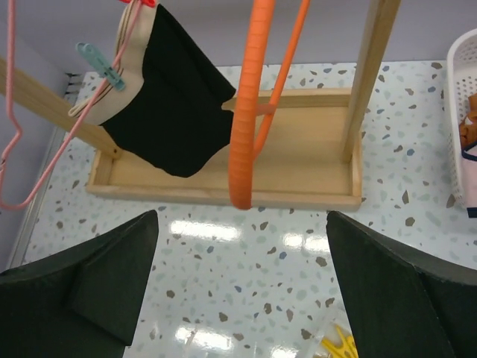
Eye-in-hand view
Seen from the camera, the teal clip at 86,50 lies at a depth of 28 cm.
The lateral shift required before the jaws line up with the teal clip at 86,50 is 15 cm to the left.
